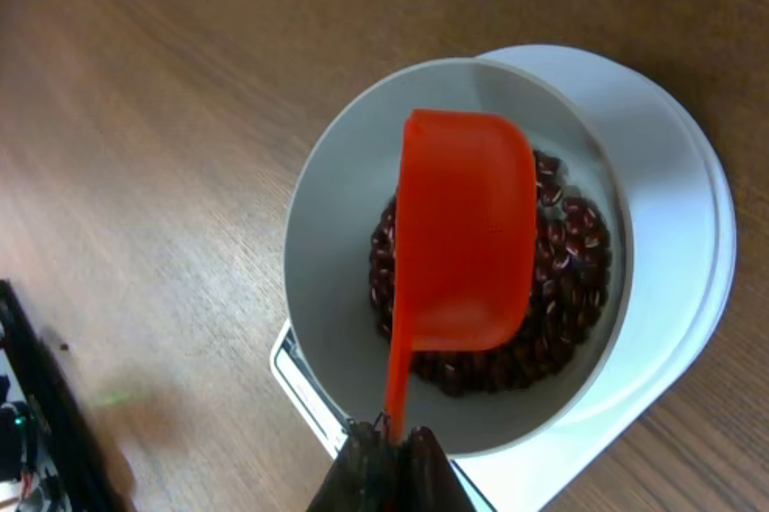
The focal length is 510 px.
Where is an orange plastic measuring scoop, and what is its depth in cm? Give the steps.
Position in the image: (464, 229)
Opposite edges: (396, 275), (529, 283)
Size in pixels = √((529 - 396)² + (283 - 275)²) = 133 px
Physical size ≈ 2.7 cm
Distance = focal length × physical size / size in pixels = 510 × 2.7 / 133 = 10.4 cm
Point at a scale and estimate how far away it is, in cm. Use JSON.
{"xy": [648, 134], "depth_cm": 16.2}
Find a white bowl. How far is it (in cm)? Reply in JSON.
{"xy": [478, 422], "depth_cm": 16.3}
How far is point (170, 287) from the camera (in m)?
0.38
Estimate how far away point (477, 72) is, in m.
0.15
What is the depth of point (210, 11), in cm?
36.2
